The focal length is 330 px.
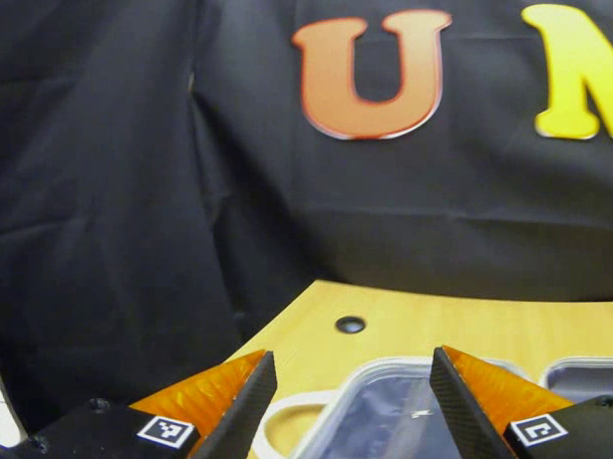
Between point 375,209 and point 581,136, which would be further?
point 375,209

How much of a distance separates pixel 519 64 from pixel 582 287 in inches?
18.94

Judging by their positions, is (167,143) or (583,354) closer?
(583,354)

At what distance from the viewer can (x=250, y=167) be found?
65.1 cm

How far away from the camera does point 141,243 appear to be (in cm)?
58.3

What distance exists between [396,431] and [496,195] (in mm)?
438

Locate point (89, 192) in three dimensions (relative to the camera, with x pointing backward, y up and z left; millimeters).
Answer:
(-502, 73, 424)

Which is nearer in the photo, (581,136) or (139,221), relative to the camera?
(581,136)

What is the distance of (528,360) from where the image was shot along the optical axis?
0.339m

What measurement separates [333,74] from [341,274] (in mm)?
466

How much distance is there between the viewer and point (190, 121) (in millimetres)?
621

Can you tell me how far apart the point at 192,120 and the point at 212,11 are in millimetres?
307

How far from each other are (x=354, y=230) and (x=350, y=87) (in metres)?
0.317

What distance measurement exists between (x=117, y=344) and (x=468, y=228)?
762mm

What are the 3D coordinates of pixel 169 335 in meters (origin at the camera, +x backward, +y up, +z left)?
(-0.631, -0.266, 0.315)

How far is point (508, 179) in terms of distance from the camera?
443 mm

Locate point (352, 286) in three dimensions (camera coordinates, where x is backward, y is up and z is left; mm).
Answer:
(-635, -133, -91)

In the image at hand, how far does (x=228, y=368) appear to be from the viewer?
0.123m

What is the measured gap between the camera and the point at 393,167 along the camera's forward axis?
21.36 inches

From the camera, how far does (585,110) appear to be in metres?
0.329

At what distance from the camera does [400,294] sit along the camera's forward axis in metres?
0.586
